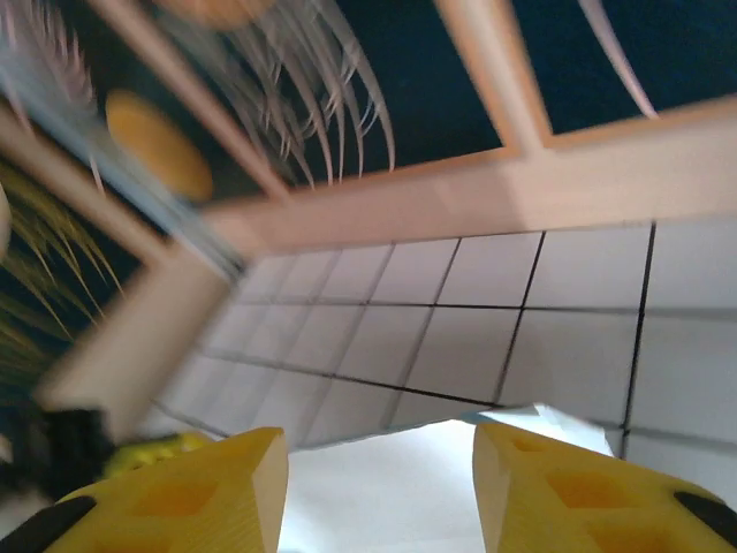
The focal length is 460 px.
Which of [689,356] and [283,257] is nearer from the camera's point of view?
[689,356]

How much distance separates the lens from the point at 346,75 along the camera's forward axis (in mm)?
422

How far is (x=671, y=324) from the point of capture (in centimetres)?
34.5

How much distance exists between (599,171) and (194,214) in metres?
0.642

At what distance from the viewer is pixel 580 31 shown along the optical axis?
12.25 inches

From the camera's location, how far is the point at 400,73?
1.300 feet

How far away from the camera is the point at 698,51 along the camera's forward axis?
0.959ft

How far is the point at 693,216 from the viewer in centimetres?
38.9

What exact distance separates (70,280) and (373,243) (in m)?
0.461

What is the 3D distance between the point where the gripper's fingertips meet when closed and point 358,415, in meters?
0.381

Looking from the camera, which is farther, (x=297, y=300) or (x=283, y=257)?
(x=283, y=257)

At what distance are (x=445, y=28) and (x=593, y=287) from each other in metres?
0.251

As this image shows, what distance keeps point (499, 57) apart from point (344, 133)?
186 millimetres

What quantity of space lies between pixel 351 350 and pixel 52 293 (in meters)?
0.470

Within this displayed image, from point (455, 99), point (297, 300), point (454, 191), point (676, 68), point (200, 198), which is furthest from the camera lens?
point (200, 198)

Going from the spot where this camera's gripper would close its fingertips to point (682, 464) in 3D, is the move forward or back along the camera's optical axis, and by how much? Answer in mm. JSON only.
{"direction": "forward", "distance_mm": 195}

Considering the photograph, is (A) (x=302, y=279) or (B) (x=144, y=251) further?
(B) (x=144, y=251)

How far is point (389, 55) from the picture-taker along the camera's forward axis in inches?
15.24

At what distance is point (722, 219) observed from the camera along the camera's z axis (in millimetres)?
375

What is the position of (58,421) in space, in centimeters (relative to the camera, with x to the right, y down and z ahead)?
(-16.5, 7.4, 23.9)

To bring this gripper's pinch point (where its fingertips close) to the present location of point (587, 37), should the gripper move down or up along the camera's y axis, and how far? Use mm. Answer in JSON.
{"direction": "up", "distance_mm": 203}

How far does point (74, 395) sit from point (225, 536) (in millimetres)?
761

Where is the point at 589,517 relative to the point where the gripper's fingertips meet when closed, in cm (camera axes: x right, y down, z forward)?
(2.6, -0.4, -3.6)

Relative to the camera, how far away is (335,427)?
0.465m

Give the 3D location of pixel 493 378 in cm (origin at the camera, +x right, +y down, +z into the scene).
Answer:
(11.1, 8.6, 40.1)

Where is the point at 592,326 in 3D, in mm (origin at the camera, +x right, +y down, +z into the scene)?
(188, 38, 380)

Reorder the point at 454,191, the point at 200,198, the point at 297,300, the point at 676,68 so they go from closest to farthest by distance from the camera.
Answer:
the point at 676,68, the point at 454,191, the point at 297,300, the point at 200,198
